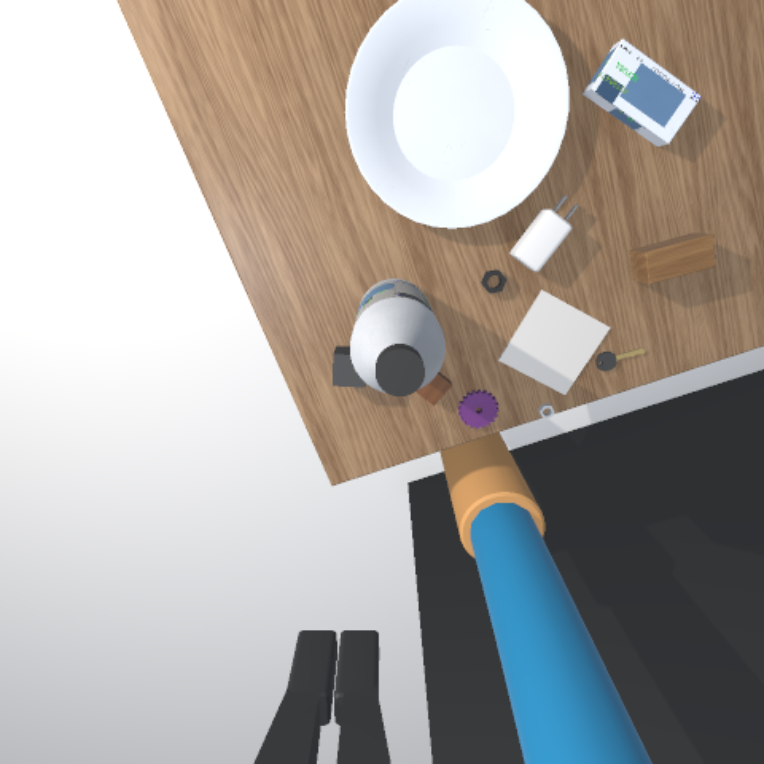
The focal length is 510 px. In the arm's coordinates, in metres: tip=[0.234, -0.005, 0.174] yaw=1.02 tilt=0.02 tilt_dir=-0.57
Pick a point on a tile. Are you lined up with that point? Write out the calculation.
Tile: pixel (553, 343)
Where the gripper would land: (369, 356)
Offset right in the picture ≈ 0.172 m
Offset up in the picture ≈ -0.029 m (measured parallel to the ground, though from here the point appears above the landing spot)
Picture right, in the arm's axes = (cos(yaw), sin(yaw)) = (cos(1.02), sin(1.02)) = (0.523, 0.852)
Picture up, in the arm's axes = (-sin(yaw), cos(yaw)) = (-0.852, 0.523)
Move = offset right * picture right + offset up * picture up = 0.172 * (0.523, 0.852) + (-0.029) * (-0.852, 0.523) = (0.115, 0.131) m
Target = tip + move = (0.234, -0.005) + (0.115, 0.131) = (0.349, 0.126) m
Length of the move = sqrt(0.115^2 + 0.131^2) = 0.174 m
Lined up (within 0.02 m)? 0.174 >= 0.02, so no
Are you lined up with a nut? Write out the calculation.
Nut: pixel (500, 284)
Where the gripper would land: (369, 356)
Offset right in the picture ≈ 0.117 m
Offset up in the picture ≈ 0.027 m
Picture right, in the arm's axes = (cos(yaw), sin(yaw)) = (cos(1.02), sin(1.02)) = (0.523, 0.852)
Picture up, in the arm's axes = (-sin(yaw), cos(yaw)) = (-0.852, 0.523)
Move = offset right * picture right + offset up * picture up = 0.117 * (0.523, 0.852) + 0.027 * (-0.852, 0.523) = (0.038, 0.114) m
Target = tip + move = (0.234, -0.005) + (0.038, 0.114) = (0.272, 0.109) m
Length of the move = sqrt(0.038^2 + 0.114^2) = 0.120 m
Lined up (within 0.02 m)? 0.120 >= 0.02, so no
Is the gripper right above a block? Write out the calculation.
Block: pixel (344, 370)
Where the gripper would land: (369, 356)
Offset right in the picture ≈ -0.027 m
Offset up in the picture ≈ -0.047 m
Picture right, in the arm's axes = (cos(yaw), sin(yaw)) = (cos(1.02), sin(1.02)) = (0.523, 0.852)
Picture up, in the arm's axes = (-sin(yaw), cos(yaw)) = (-0.852, 0.523)
Move = offset right * picture right + offset up * picture up = -0.027 * (0.523, 0.852) + (-0.047) * (-0.852, 0.523) = (0.026, -0.048) m
Target = tip + move = (0.234, -0.005) + (0.026, -0.048) = (0.260, -0.053) m
Length of the move = sqrt(0.026^2 + (-0.048)^2) = 0.055 m
Lined up (within 0.02 m)? 0.055 >= 0.02, so no
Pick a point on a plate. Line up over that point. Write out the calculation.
Plate: pixel (457, 109)
Where the gripper would land: (369, 356)
Offset right in the picture ≈ 0.072 m
Offset up in the picture ≈ 0.172 m
Picture right, in the arm's axes = (cos(yaw), sin(yaw)) = (cos(1.02), sin(1.02)) = (0.523, 0.852)
Picture up, in the arm's axes = (-sin(yaw), cos(yaw)) = (-0.852, 0.523)
Move = offset right * picture right + offset up * picture up = 0.072 * (0.523, 0.852) + 0.172 * (-0.852, 0.523) = (-0.109, 0.151) m
Target = tip + move = (0.234, -0.005) + (-0.109, 0.151) = (0.125, 0.146) m
Length of the move = sqrt((-0.109)^2 + 0.151^2) = 0.186 m
Lined up already (within 0.02 m)? 0.186 >= 0.02, so no
